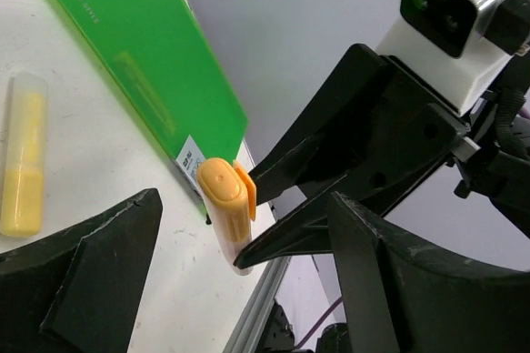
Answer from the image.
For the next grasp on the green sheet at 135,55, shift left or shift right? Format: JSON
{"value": "left"}
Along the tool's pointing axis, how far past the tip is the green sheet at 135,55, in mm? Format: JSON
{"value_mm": 245}
